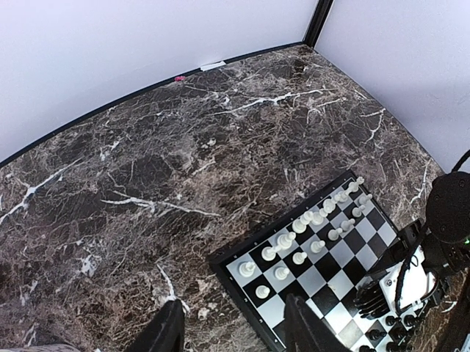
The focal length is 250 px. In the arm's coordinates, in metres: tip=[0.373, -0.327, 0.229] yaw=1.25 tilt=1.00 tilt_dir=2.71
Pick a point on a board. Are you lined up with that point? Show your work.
Board: at (335, 274)
Spot straight below the gripper: (203, 317)
Gap right in the image ≈ 0.172 m
Gap up in the image ≈ 0.047 m
Image right, in the arm's axes = (cos(yaw), sin(yaw)) = (cos(1.25), sin(1.25)) = (0.315, 0.949)
Image up, in the arm's axes = (-sin(yaw), cos(yaw)) = (-0.949, 0.315)
Move = gap right × image right + gap up × image up = 0.172 × (0.315, 0.949) + 0.047 × (-0.949, 0.315) = (0.010, 0.178) m
New position = tip + move = (0.373, -0.327) + (0.010, 0.178) = (0.383, -0.149) m
Length of the move = √(0.010² + 0.178²) = 0.178 m
Lined up (within 0.02 m)? 0.178 ≥ 0.02, so no
